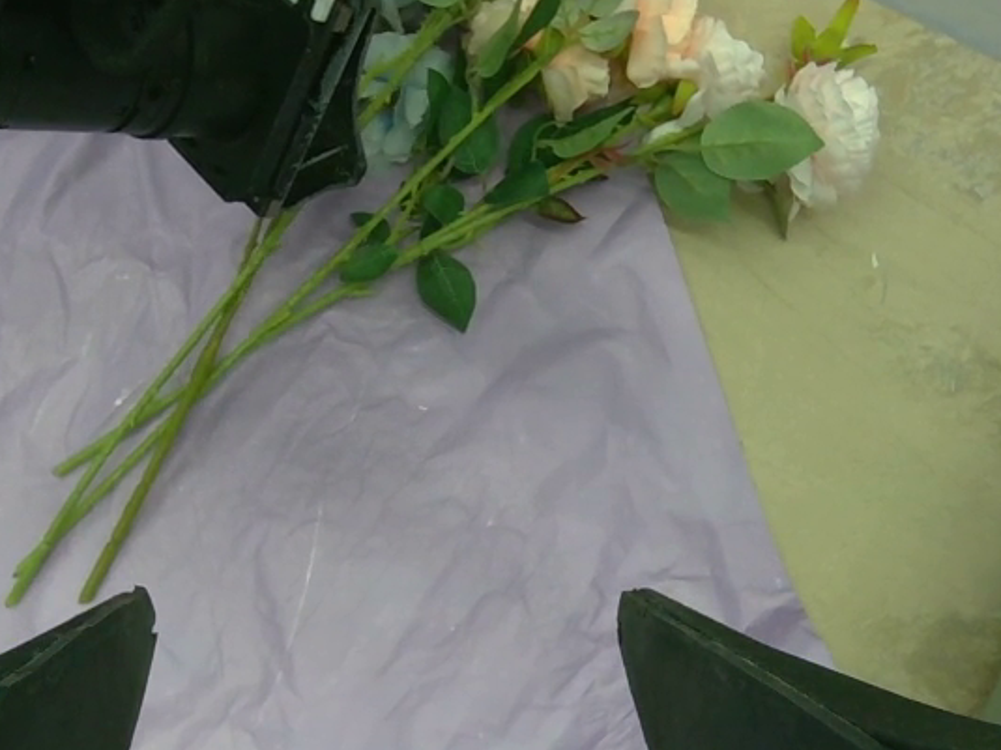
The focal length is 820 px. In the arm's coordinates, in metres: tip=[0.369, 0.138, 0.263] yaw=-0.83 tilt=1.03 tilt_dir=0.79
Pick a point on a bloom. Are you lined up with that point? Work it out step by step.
Bloom: pixel (827, 94)
Where the gripper would land, going straight down: (423, 635)
Gap right in the picture ≈ 0.190 m
Gap up in the picture ≈ 0.234 m
Picture right, in the arm's axes = (cos(yaw), sin(yaw)) = (cos(-0.83), sin(-0.83)) = (0.675, -0.738)
Picture up, in the arm's axes = (-sin(yaw), cos(yaw)) = (0.738, 0.675)
Move = gap right × picture right + gap up × picture up = 0.190 × (0.675, -0.738) + 0.234 × (0.738, 0.675) = (0.301, 0.018) m
Target = tip + move = (0.369, 0.138) + (0.301, 0.018) = (0.670, 0.156) m
Distance to move = √(0.301² + 0.018²) = 0.302 m
Lined up (within 0.02 m)? 0.302 ≥ 0.02, so no
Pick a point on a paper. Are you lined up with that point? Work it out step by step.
Paper: pixel (435, 483)
Where the gripper would land, going straight down: (423, 635)
Gap right in the picture ≈ 0.007 m
Gap up in the picture ≈ 0.072 m
Picture right, in the arm's axes = (cos(yaw), sin(yaw)) = (cos(-0.83), sin(-0.83)) = (0.675, -0.738)
Picture up, in the arm's axes = (-sin(yaw), cos(yaw)) = (0.738, 0.675)
Move = gap right × picture right + gap up × picture up = 0.007 × (0.675, -0.738) + 0.072 × (0.738, 0.675) = (0.058, 0.043) m
Target = tip + move = (0.369, 0.138) + (0.058, 0.043) = (0.427, 0.181) m
Distance to move = √(0.058² + 0.043²) = 0.072 m
Lined up (within 0.02 m)? 0.072 ≥ 0.02, so no
